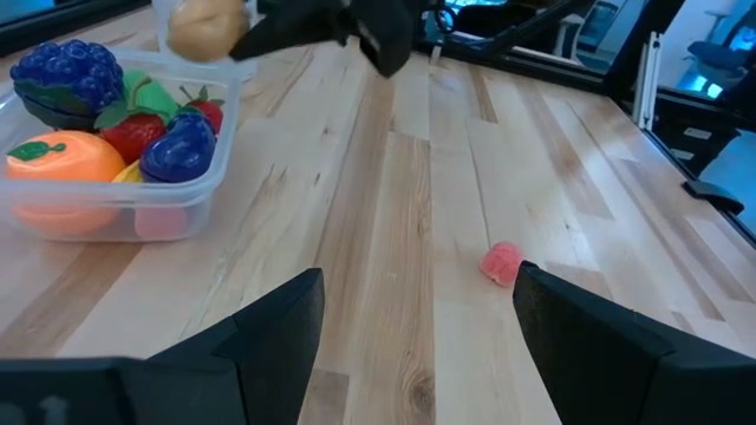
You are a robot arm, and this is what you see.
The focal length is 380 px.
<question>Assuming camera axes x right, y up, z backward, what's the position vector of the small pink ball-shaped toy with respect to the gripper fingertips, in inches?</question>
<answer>(2.7, -0.5, -5.7)</answer>
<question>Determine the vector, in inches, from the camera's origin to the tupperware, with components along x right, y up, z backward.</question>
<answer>(-4.9, 0.1, -8.0)</answer>
